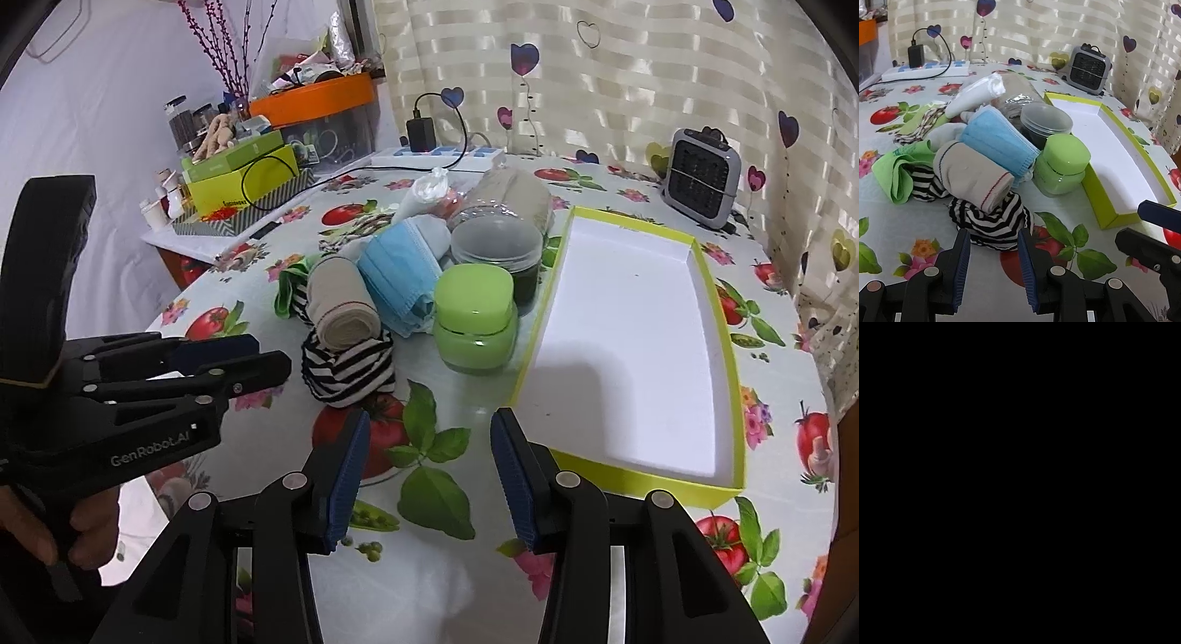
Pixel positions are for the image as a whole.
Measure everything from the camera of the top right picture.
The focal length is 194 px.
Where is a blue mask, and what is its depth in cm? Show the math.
Location: (999, 141)
Edges: (969, 119), (1033, 163)
Size in pixels = √((1033 − 969)² + (163 − 119)²) = 78 px
Physical size ≈ 8.9 cm
Distance from the camera = focal length × physical size ÷ size in pixels = 194 × 8.9 ÷ 78 = 22.1 cm
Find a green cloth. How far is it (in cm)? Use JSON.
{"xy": [898, 172], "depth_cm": 18.6}
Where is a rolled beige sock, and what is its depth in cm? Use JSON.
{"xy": [974, 175], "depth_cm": 16.9}
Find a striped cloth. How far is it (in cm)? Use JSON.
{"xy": [993, 219], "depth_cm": 17.3}
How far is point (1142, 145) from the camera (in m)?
0.338
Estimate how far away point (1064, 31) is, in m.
0.455
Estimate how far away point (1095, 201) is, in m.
0.211
